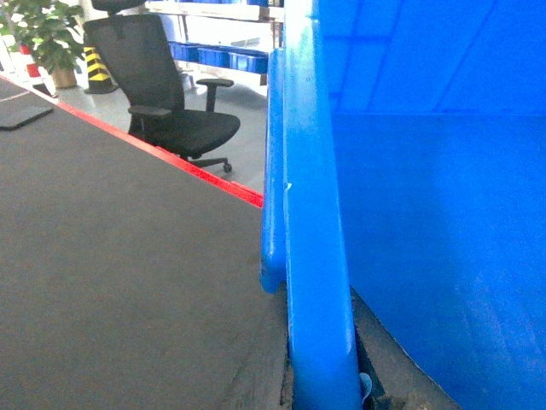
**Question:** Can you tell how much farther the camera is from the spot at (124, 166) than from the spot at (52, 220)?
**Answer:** 17.6 cm

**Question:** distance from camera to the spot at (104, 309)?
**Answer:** 43.7 cm

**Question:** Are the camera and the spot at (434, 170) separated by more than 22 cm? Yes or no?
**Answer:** yes

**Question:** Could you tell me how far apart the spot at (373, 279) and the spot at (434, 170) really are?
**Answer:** 11.7 cm

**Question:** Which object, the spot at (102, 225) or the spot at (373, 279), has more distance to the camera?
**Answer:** the spot at (102, 225)

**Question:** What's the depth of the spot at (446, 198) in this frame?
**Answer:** 28.3 cm

